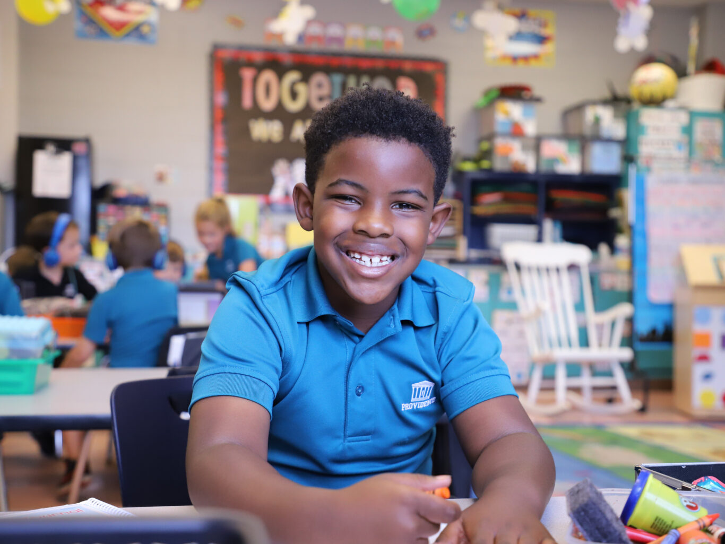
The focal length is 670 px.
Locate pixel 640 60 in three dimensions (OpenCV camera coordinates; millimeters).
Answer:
(2578, -1965, 6188)

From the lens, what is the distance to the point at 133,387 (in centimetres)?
118

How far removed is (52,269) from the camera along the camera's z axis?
346 centimetres

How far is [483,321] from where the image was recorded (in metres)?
1.03

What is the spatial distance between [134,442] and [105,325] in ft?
4.70

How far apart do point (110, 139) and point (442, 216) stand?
5.12 m

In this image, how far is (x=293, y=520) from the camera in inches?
23.5

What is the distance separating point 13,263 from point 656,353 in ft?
13.8

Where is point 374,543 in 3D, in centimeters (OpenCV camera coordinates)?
(1, 23, 56)

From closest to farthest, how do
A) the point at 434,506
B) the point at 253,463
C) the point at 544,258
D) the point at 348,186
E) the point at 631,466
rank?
the point at 434,506 < the point at 253,463 < the point at 348,186 < the point at 631,466 < the point at 544,258

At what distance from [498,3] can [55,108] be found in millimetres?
3630

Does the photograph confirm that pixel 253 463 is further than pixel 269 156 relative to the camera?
No

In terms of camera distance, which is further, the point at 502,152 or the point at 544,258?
the point at 502,152

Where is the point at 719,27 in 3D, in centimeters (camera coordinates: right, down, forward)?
(320, -219, 598)

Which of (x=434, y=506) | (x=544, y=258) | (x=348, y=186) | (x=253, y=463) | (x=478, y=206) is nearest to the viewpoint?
(x=434, y=506)

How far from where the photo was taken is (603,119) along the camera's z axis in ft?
18.1

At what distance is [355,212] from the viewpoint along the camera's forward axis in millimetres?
889

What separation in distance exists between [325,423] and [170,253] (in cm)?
317

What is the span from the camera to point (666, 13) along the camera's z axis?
613cm

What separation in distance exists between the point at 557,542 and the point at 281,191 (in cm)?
519

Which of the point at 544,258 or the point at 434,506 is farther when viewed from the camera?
the point at 544,258

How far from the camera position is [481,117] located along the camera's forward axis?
5855 millimetres

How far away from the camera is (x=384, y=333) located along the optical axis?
94 centimetres
